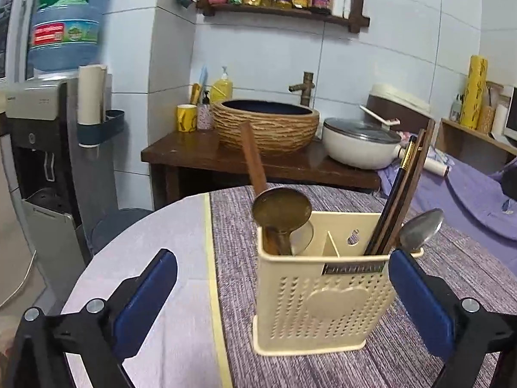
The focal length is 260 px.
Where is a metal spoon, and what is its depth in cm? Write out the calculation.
Location: (280, 209)
Opposite edges: (252, 205), (299, 227)
Size in the image = √((299 − 252)² + (227 − 205)²) = 52 px
True size ≈ 4.1 cm
Depth = focal length × true size ÷ size in the image = 260 × 4.1 ÷ 52 = 20.5 cm
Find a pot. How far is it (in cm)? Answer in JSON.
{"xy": [357, 143], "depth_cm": 80.4}
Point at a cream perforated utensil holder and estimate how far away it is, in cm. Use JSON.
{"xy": [321, 300], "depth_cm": 20.8}
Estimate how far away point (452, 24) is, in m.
1.016
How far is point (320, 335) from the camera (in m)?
0.238
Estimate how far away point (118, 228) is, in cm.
79.0
